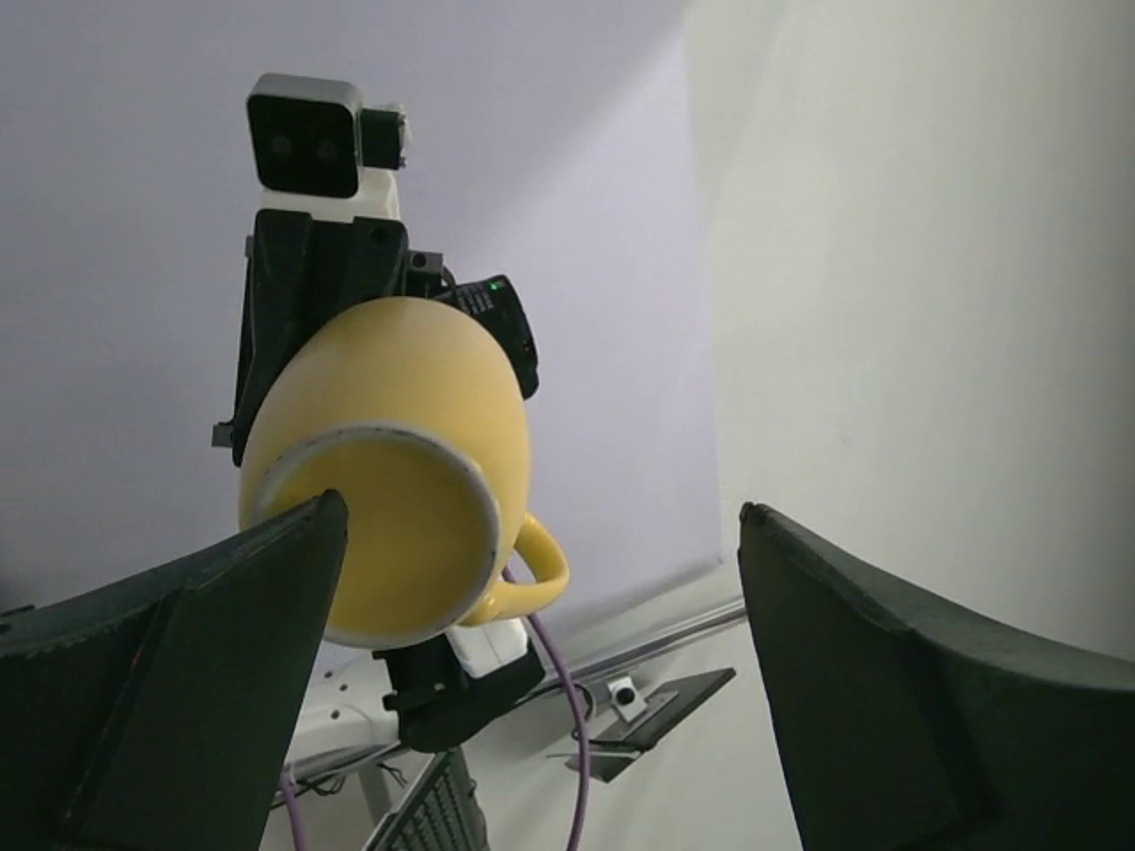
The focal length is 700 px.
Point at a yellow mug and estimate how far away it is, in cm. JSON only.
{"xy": [396, 412], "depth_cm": 14.8}
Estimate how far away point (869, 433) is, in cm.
115.3
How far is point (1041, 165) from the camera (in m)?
1.13
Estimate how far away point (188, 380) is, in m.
0.73
